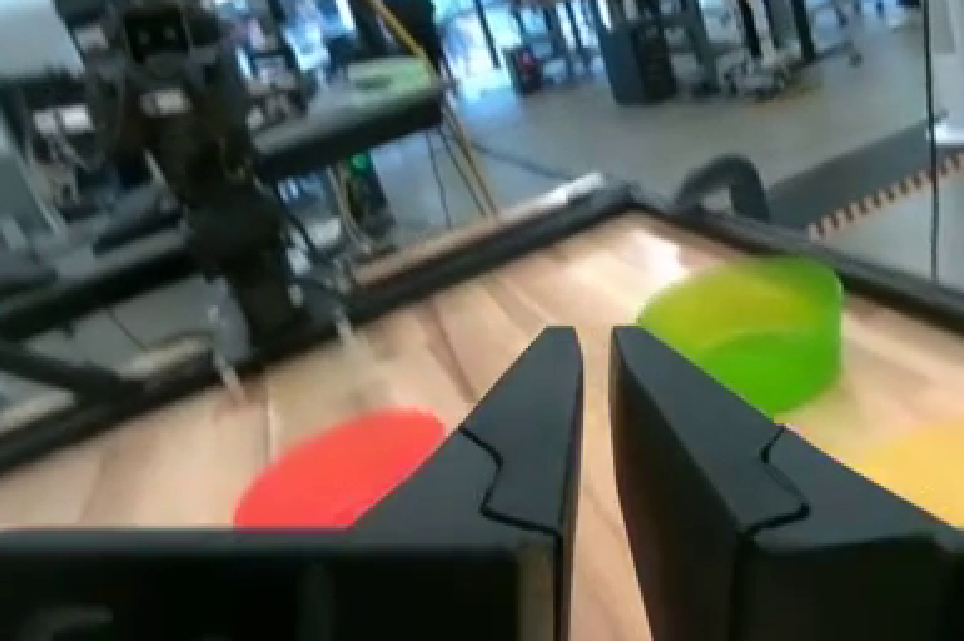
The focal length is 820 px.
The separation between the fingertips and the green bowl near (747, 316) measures forty-three centimetres.
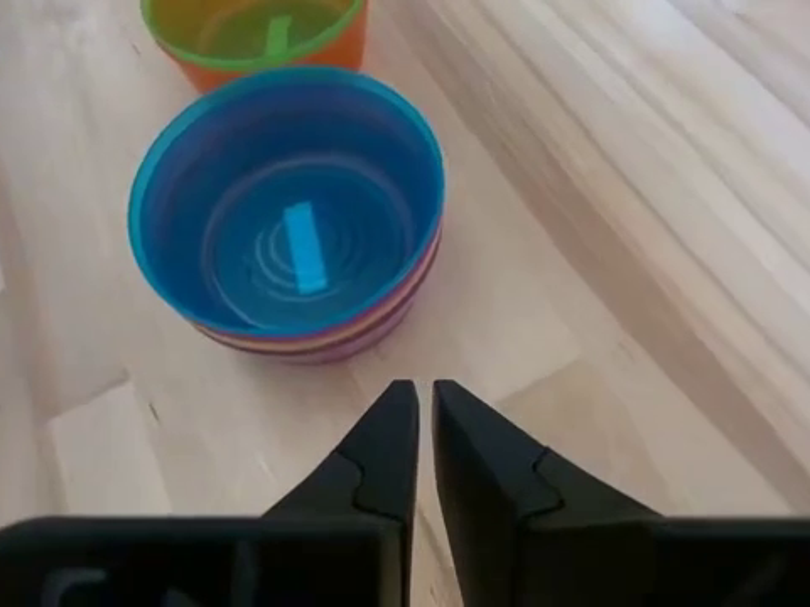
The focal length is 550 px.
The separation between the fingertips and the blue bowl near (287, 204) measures sixteen centimetres.
